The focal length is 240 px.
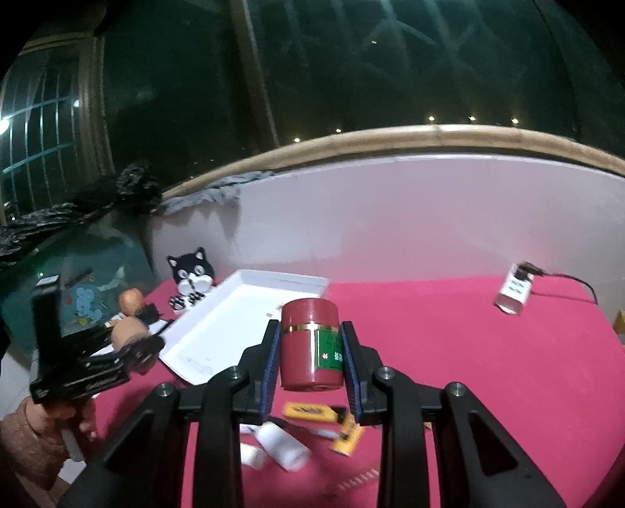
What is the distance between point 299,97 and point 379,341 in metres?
0.608

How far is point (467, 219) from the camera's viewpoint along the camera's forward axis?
38.0 centimetres

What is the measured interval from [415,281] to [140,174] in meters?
0.762

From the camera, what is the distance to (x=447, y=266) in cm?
43.4

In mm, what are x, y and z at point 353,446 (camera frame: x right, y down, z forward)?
(46, 199, 205)

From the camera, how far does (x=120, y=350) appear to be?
0.168 metres

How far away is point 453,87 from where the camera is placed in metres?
0.409

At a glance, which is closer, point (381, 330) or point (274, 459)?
point (274, 459)

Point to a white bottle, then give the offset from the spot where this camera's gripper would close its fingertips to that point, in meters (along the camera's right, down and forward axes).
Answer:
[283,449], offset (-0.029, 0.155, 0.064)

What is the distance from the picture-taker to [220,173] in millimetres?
522

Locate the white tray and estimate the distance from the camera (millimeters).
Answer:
(234, 309), 511 millimeters

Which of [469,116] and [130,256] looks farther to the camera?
[130,256]

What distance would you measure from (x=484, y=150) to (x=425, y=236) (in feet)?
0.746

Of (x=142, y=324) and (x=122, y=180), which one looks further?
(x=122, y=180)

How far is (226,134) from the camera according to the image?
567 millimetres

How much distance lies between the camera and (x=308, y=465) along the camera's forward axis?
7.80 inches

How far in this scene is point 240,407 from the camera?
0.061m

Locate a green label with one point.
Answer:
(331, 349)

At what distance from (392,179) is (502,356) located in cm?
34.6

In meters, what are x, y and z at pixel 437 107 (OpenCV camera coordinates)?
(0.320, -0.396, 0.451)

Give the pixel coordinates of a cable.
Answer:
(568, 277)
